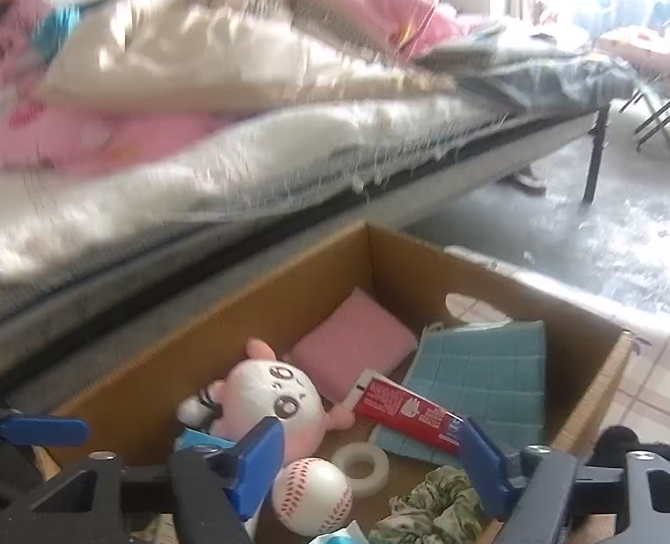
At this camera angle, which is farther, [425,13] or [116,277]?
[425,13]

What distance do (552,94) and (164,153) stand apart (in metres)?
0.796

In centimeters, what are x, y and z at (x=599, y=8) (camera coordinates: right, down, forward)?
(201.7, -215.7, 293.1)

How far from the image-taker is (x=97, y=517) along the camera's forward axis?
63 mm

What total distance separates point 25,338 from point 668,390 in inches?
30.44

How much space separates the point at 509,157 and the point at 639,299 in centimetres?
50.0

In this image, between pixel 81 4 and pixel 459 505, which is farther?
pixel 81 4

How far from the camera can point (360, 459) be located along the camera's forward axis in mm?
363

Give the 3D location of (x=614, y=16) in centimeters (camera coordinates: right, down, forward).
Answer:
(211.6, -208.3, 288.1)

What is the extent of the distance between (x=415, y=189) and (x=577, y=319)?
62.0 centimetres

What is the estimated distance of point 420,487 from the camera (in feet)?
1.044

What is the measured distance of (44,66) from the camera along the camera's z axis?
1.021 m

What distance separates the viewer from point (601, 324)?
31.0 cm

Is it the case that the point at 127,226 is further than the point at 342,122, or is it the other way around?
the point at 342,122

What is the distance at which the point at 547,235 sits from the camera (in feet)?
4.310

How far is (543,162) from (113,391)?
5.858 ft

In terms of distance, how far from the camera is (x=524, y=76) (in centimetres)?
87.8

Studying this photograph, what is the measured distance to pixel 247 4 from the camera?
2.675 feet

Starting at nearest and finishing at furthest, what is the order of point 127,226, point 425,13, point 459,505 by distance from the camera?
point 459,505
point 127,226
point 425,13

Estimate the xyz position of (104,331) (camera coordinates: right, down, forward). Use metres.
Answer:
(-0.326, 0.077, 0.613)

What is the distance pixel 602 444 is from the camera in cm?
25.5

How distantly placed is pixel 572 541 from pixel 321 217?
0.642m

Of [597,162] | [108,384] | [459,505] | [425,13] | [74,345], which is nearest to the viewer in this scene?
[459,505]
